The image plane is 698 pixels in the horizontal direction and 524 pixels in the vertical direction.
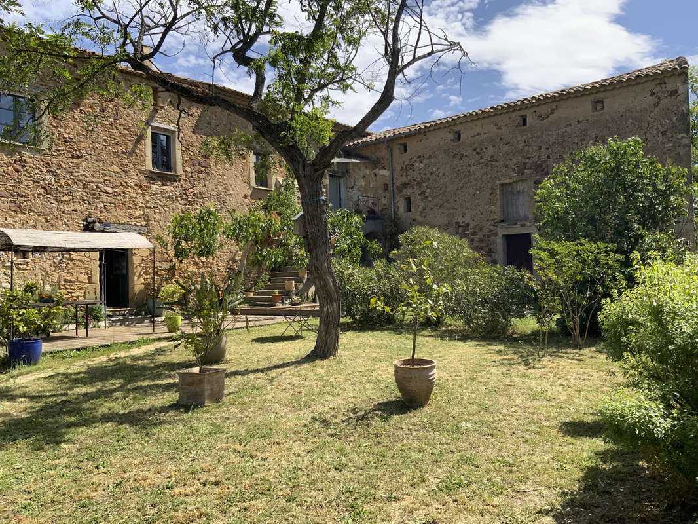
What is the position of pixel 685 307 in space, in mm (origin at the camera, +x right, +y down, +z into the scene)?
(2012, 272, 2877)

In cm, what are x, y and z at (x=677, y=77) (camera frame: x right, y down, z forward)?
(906, -509, 1330)

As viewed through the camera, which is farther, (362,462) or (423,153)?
(423,153)

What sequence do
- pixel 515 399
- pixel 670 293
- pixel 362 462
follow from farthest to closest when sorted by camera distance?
1. pixel 515 399
2. pixel 362 462
3. pixel 670 293

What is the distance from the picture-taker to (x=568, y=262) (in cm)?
803

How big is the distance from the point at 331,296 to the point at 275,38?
4.16 meters

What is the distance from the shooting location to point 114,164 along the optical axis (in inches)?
494

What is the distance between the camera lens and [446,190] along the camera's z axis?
18.2m

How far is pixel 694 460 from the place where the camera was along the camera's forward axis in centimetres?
242

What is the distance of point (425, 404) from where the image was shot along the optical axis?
5023 millimetres

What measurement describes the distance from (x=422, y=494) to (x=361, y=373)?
336cm

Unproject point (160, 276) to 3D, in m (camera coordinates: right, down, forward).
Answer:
(-5.25, 0.39, 13.45)

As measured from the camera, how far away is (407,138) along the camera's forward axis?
19.4m

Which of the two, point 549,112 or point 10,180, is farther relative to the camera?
point 549,112

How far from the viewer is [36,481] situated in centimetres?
344

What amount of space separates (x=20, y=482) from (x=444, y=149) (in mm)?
16998

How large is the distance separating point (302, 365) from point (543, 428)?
3.65 metres

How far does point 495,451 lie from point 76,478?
3148 millimetres

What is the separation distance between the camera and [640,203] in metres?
9.25

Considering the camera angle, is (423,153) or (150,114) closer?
(150,114)

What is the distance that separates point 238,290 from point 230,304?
24.7 inches

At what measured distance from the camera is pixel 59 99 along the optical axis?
730 centimetres

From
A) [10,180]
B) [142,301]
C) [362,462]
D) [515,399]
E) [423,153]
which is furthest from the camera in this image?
[423,153]
